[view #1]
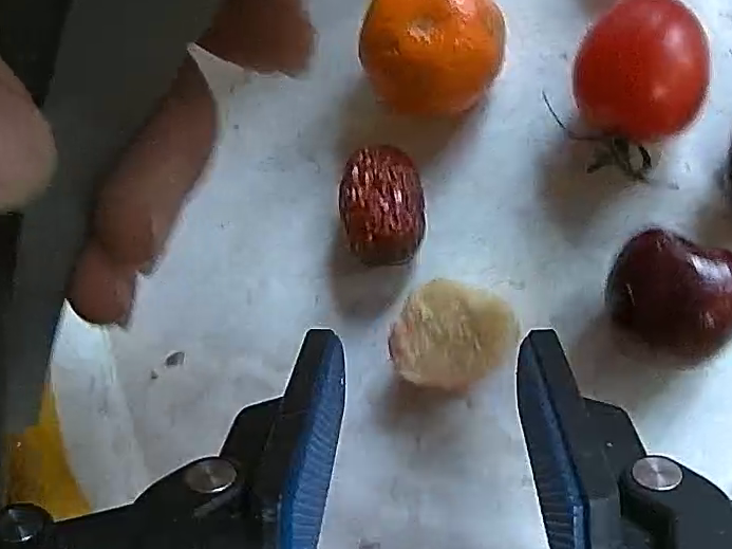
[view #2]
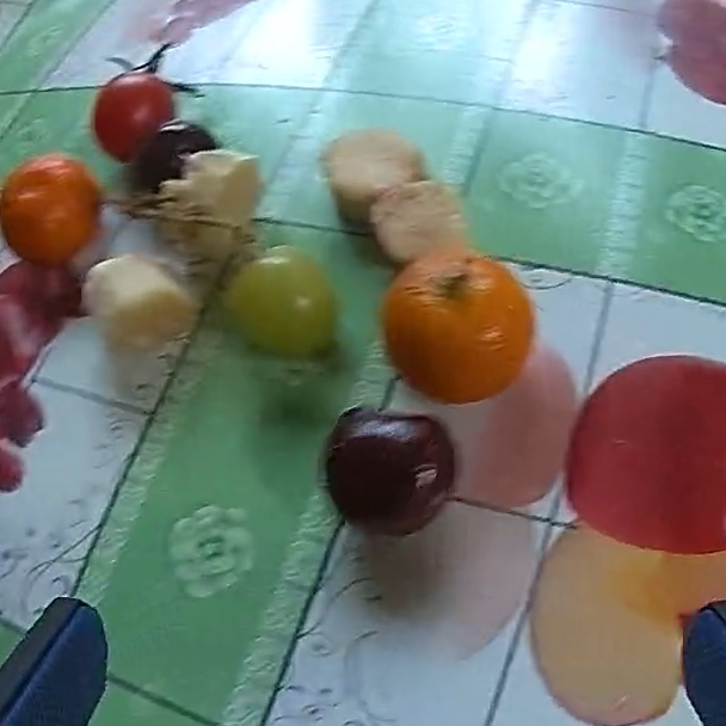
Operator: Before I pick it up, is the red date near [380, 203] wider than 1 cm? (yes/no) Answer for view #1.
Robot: Yes.
